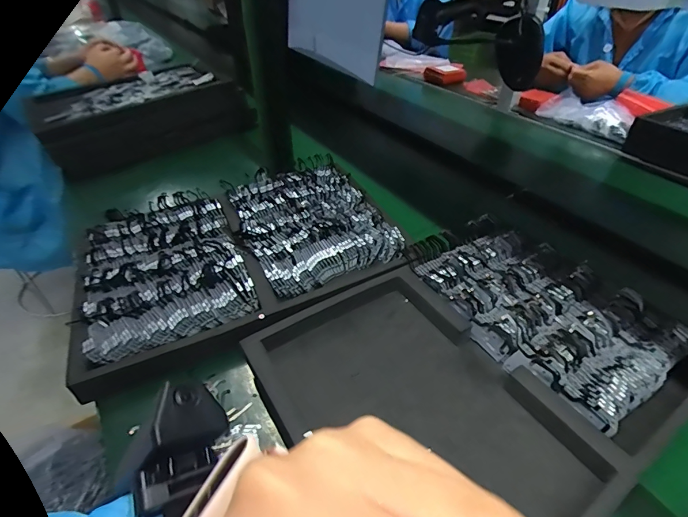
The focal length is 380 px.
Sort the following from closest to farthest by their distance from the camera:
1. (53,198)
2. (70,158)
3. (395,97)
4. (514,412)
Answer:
1. (514,412)
2. (70,158)
3. (53,198)
4. (395,97)

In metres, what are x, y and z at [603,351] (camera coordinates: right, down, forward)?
(0.267, 0.095, 0.388)

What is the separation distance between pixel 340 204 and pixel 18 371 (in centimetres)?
124.7

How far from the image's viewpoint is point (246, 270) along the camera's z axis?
0.495 m

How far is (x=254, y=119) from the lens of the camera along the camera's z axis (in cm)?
90.4

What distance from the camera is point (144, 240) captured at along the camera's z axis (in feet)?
1.764

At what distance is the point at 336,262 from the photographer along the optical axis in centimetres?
50.4

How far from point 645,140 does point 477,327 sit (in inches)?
26.43

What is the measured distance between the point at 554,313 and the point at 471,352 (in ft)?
0.342

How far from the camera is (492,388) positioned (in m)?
0.378

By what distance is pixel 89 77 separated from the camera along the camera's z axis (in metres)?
0.957

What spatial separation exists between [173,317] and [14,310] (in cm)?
137.2

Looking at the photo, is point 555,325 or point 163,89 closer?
point 555,325

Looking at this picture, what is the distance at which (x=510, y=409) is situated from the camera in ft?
1.183

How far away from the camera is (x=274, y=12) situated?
59.9cm

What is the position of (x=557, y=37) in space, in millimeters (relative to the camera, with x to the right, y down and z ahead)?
(695, -720, 1225)

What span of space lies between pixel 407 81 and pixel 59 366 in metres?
1.460

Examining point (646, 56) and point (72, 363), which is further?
point (646, 56)

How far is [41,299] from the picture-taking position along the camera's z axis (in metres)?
1.406

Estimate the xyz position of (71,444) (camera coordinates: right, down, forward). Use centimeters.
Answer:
(-63.9, 43.5, 88.1)

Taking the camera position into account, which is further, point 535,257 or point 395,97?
point 395,97

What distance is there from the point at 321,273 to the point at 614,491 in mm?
353

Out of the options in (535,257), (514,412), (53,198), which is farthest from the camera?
(53,198)
